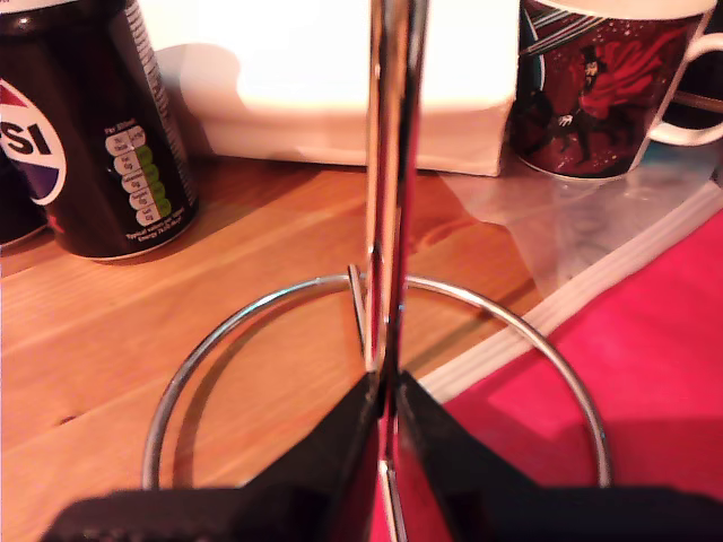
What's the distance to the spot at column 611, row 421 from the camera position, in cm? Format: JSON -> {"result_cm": 16.3}
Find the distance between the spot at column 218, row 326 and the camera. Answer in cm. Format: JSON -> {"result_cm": 19.6}
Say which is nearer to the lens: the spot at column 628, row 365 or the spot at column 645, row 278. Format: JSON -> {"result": "spot at column 628, row 365"}
